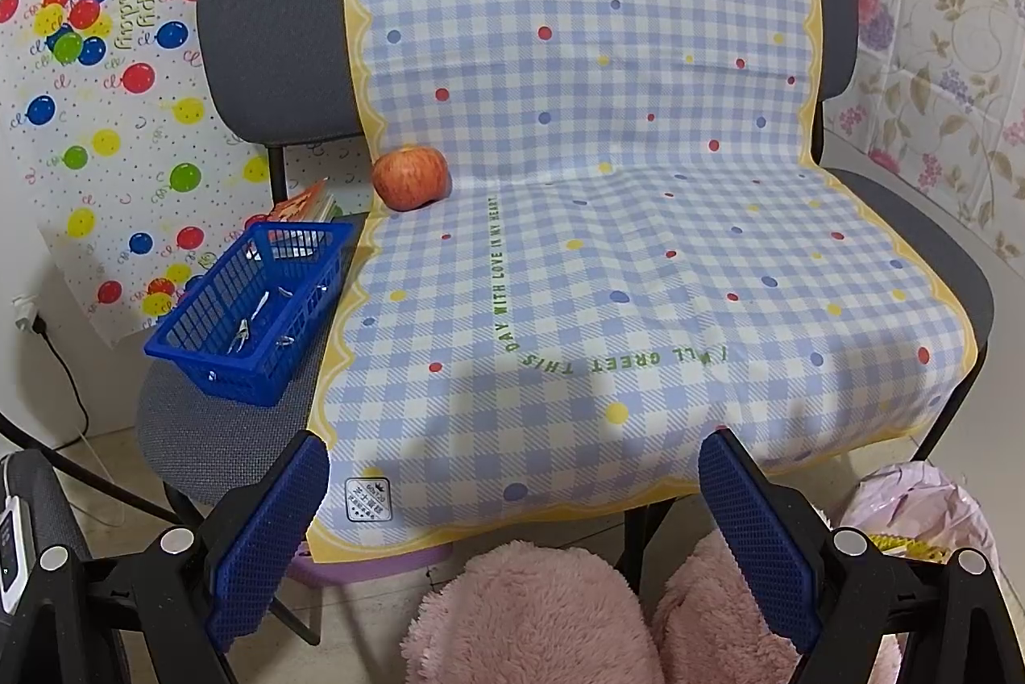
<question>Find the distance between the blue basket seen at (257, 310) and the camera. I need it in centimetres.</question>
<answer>Roughly 39.7 cm from the viewpoint.</answer>
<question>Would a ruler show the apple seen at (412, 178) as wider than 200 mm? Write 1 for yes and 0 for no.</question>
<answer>0</answer>
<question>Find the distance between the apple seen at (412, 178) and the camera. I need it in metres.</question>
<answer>Estimated at 0.495 m.</answer>
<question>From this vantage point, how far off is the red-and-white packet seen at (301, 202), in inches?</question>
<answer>The camera is 20.0 in from the red-and-white packet seen at (301, 202).</answer>
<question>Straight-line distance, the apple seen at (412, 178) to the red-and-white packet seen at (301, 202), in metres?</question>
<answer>Estimated: 0.131 m.</answer>
